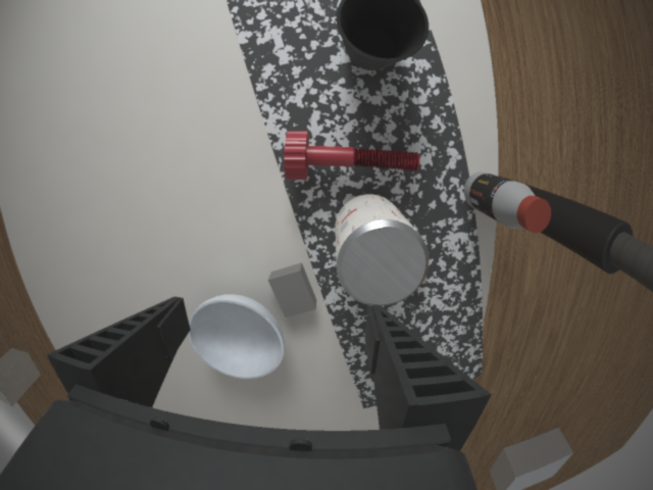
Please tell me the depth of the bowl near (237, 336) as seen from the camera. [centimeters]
38.0 cm
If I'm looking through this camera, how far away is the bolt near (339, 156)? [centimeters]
26.9 cm
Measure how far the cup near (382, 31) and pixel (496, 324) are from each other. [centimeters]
140.6 cm
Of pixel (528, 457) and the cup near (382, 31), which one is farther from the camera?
Pixel (528, 457)
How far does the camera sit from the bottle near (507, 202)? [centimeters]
22.6 cm
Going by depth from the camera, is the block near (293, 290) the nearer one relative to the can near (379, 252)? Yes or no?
No
